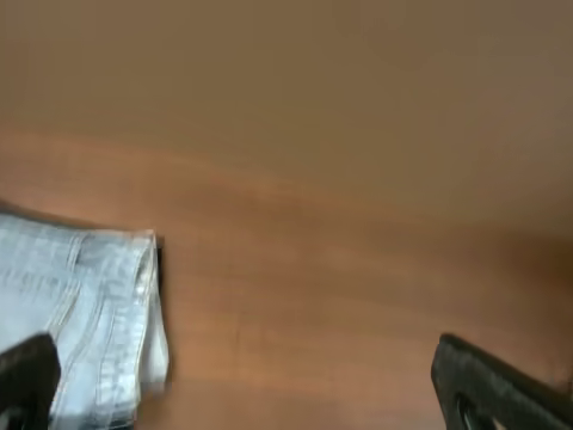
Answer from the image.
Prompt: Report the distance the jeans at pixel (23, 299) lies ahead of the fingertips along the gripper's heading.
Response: 0.272 metres along the approach axis.

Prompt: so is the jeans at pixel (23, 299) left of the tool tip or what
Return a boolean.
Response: True

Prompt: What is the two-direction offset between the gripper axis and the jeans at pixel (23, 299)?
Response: Move 0.252 metres left and 0.199 metres down.

